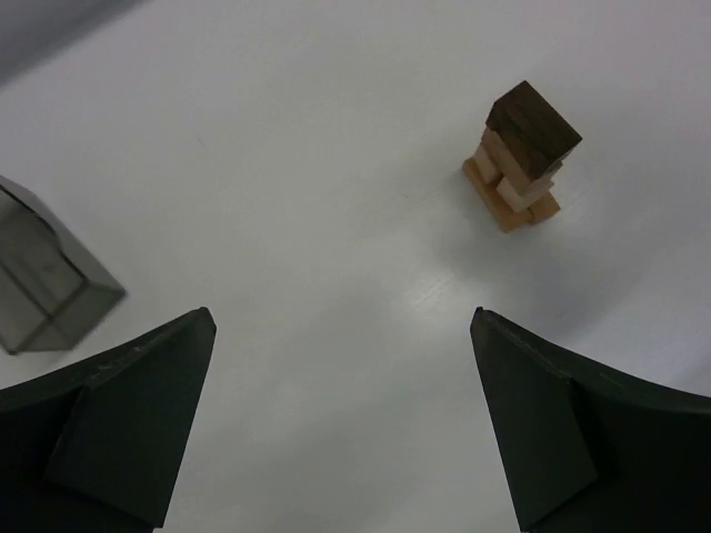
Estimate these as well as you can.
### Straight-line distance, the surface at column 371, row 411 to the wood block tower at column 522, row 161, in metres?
0.233 metres

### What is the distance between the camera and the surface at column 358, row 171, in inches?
16.4 inches

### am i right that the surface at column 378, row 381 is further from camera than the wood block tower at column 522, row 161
yes

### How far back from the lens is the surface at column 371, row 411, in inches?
14.4 inches

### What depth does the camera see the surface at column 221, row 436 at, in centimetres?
37.1 centimetres

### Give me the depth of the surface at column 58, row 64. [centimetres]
47.8 centimetres

